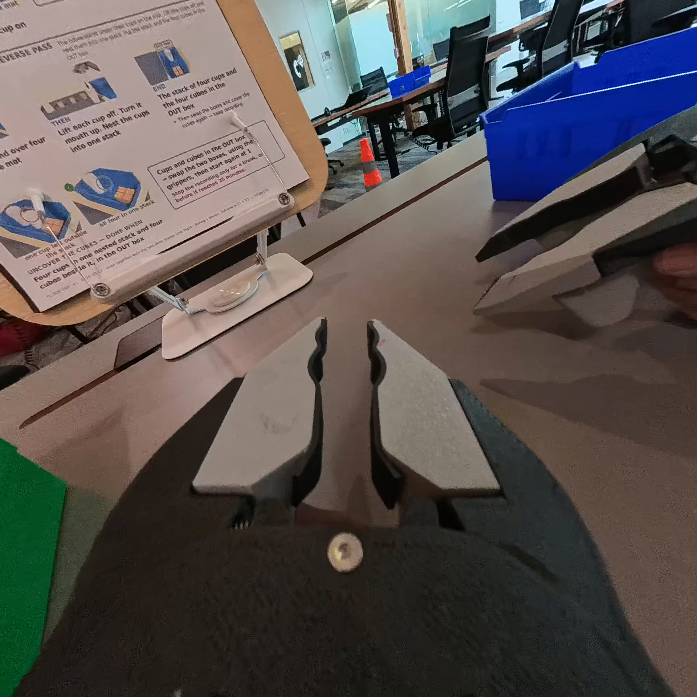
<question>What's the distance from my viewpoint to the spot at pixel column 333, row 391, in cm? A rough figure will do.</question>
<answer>24cm</answer>
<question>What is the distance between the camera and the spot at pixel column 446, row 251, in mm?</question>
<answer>349mm</answer>
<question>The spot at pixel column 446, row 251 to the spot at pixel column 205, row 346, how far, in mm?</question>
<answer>317mm</answer>
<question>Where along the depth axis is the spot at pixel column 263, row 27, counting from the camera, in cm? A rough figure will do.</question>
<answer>29cm</answer>
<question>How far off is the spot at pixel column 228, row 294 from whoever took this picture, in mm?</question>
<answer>430mm</answer>
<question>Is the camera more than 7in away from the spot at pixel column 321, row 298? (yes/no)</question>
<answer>yes</answer>
